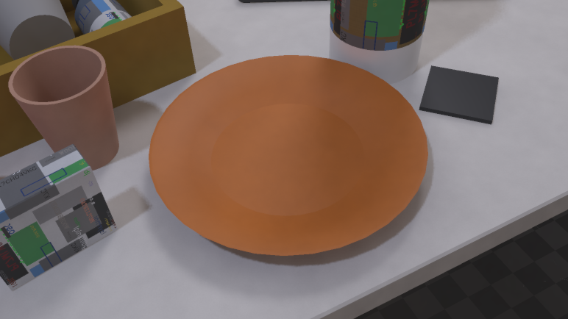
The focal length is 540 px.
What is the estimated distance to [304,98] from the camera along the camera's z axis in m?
0.495

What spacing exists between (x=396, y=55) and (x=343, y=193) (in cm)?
15.0

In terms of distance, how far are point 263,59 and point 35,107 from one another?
210 mm

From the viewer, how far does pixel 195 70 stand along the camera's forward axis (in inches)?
21.01

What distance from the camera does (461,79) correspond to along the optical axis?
509 mm

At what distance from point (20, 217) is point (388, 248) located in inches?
9.79

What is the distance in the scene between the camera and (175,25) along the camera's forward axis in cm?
48.9

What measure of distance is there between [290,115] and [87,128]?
6.76 inches

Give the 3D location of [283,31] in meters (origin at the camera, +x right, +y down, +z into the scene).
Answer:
(0.000, -0.137, 0.579)

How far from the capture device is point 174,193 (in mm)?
407

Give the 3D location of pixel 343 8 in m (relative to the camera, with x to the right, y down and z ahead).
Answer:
(0.052, -0.131, 0.472)

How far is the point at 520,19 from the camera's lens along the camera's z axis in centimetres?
58.0

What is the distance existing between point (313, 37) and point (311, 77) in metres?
0.086

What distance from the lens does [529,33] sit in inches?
22.13

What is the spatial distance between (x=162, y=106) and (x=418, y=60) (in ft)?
0.817

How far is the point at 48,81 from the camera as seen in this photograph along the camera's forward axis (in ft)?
1.438

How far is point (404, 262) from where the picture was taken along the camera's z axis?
38.3cm

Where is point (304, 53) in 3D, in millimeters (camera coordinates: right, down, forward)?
(21, -108, 552)
